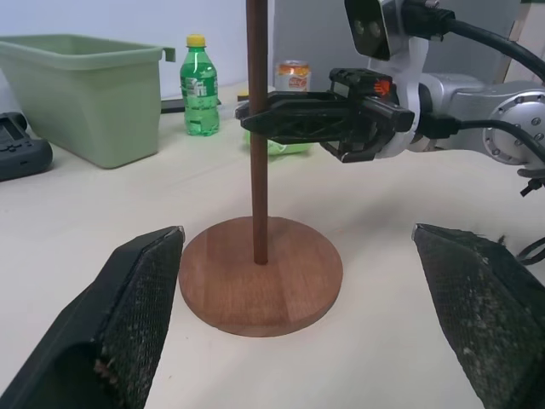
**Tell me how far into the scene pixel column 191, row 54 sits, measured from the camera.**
562 mm

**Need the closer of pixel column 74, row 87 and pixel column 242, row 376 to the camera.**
pixel column 242, row 376

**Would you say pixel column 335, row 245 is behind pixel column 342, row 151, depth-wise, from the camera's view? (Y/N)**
Y

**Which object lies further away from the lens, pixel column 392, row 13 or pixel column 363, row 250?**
pixel column 363, row 250

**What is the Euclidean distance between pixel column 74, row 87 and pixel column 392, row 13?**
365 mm

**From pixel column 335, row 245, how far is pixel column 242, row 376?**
159 mm

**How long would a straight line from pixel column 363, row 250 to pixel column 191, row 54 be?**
442 mm

